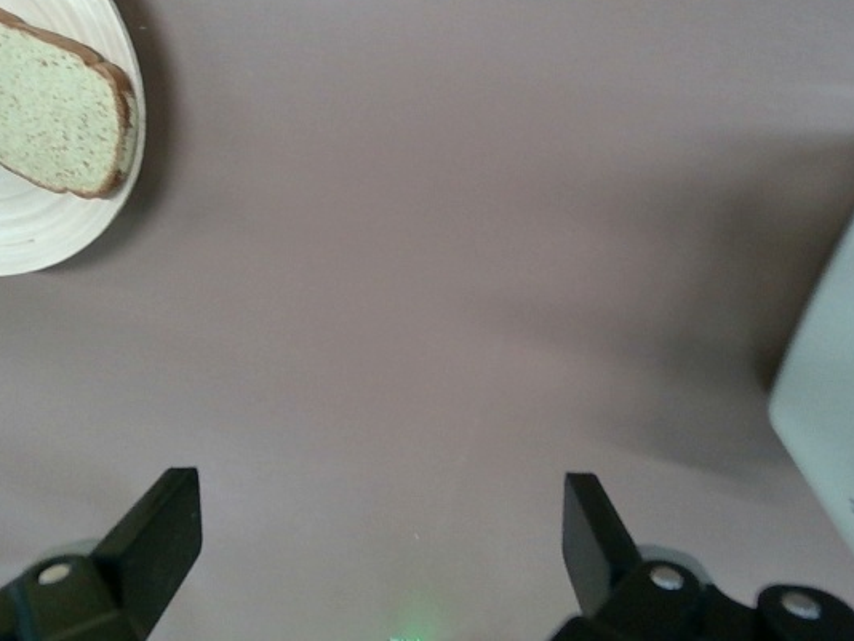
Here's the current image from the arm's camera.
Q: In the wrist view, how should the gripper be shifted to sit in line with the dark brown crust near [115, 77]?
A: left 0.206 m, up 0.156 m
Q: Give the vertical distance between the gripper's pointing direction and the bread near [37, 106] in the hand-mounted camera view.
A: up 0.139 m
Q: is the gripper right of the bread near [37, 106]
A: yes
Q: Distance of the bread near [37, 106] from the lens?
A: 0.455 m
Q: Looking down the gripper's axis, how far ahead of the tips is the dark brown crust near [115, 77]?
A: 0.290 m
